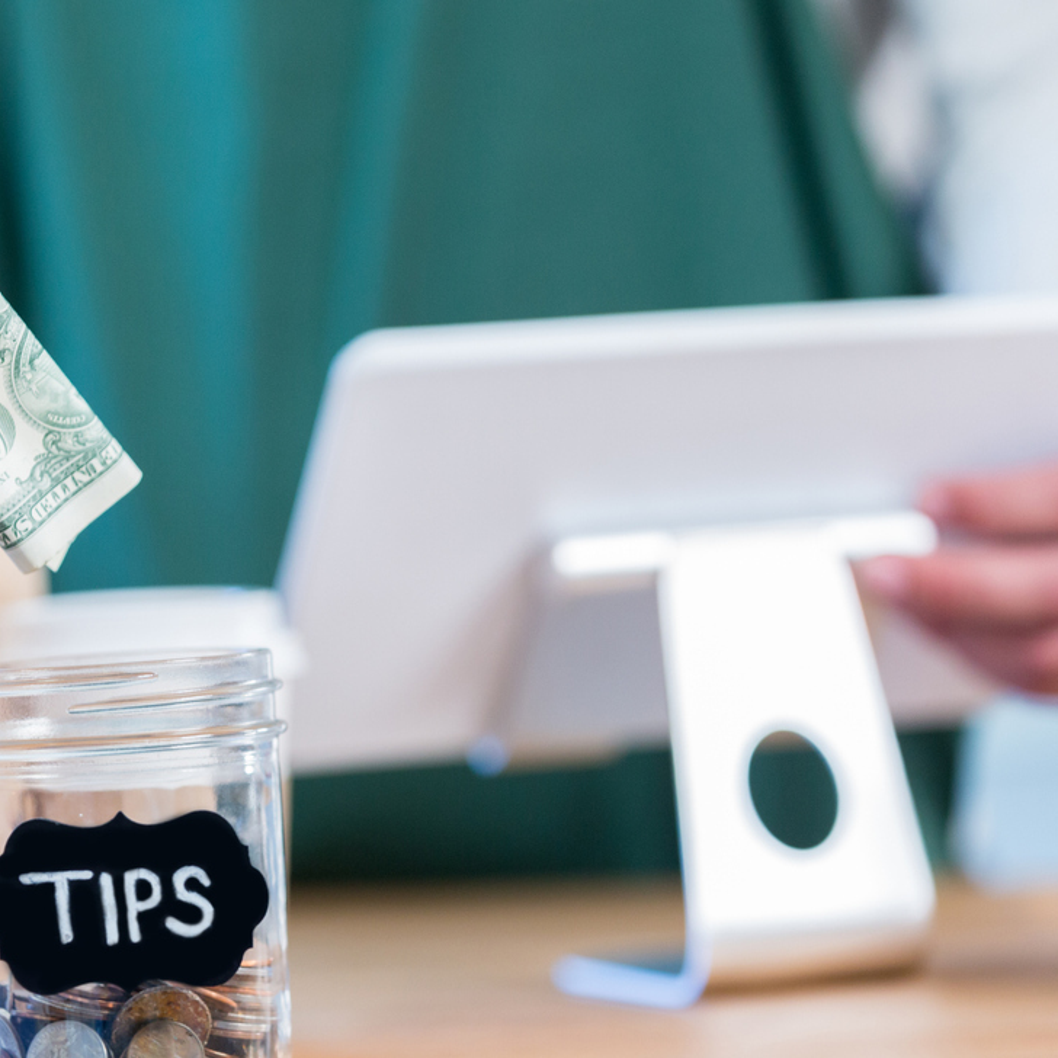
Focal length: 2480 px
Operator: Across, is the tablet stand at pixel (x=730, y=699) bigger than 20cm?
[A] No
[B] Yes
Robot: A
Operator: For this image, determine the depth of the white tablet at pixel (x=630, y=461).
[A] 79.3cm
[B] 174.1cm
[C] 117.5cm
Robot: A
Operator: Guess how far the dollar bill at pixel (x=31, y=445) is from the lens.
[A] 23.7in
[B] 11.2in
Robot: A
